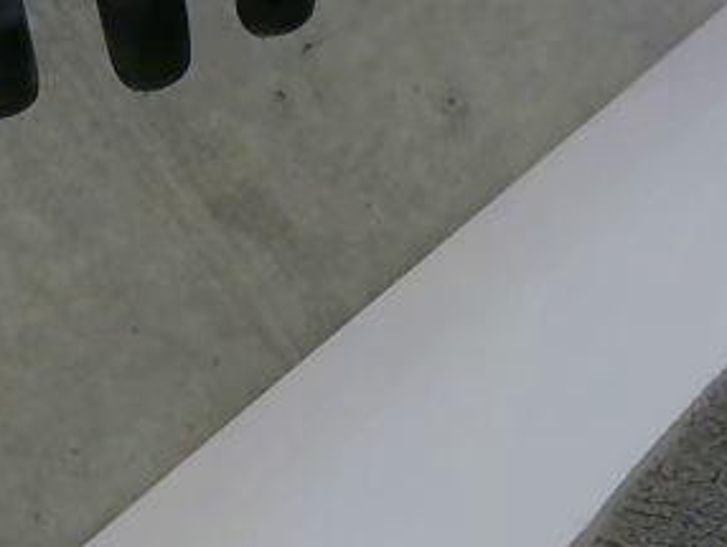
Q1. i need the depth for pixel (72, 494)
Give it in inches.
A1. ~24.0 in

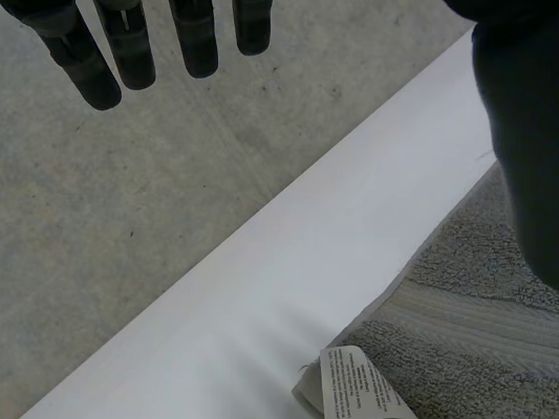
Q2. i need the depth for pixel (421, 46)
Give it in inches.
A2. ~32.1 in

